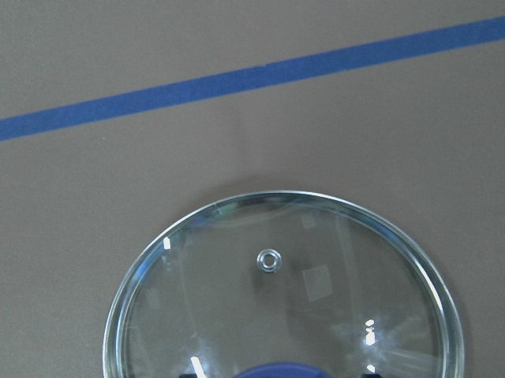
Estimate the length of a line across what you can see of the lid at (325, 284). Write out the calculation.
Real span: about 16.1 cm
Opposite edges: (121, 284), (443, 284)
Span in the image = 443 - 121 = 322 px
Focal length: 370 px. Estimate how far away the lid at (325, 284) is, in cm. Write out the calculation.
Distance = focal length * real span / span in the image = 370 * 16.1 / 322 = 18.5 cm
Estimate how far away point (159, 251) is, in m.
0.183
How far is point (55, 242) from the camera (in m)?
0.184
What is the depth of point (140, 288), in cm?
18.6
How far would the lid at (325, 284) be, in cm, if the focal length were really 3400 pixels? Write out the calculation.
Distance = focal length * real span / span in the image = 3400 * 16.1 / 322 = 170.0 cm
